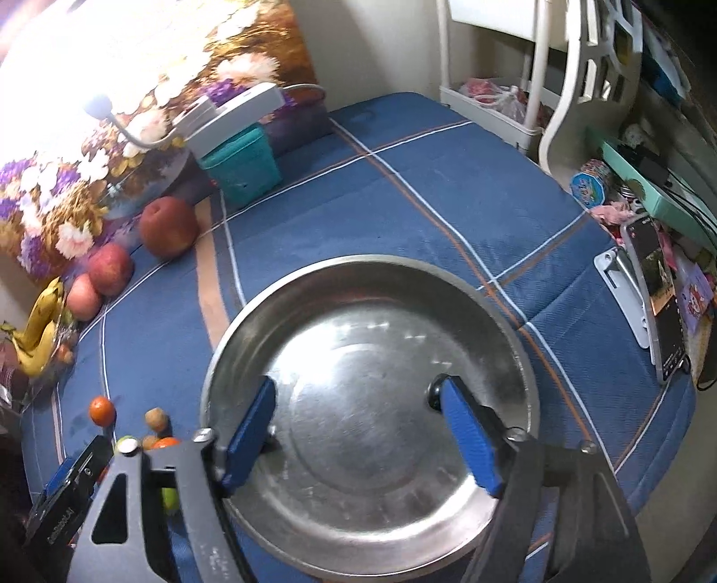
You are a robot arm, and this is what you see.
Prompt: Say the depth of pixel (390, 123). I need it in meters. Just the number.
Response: 0.348

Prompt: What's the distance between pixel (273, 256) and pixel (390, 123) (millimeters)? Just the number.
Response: 280

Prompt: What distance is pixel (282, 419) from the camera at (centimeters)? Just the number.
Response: 19.7

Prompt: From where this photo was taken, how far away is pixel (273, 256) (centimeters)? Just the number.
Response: 25.8

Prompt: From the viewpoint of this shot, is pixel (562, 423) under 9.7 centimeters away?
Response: No

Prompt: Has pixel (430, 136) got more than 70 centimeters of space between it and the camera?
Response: No

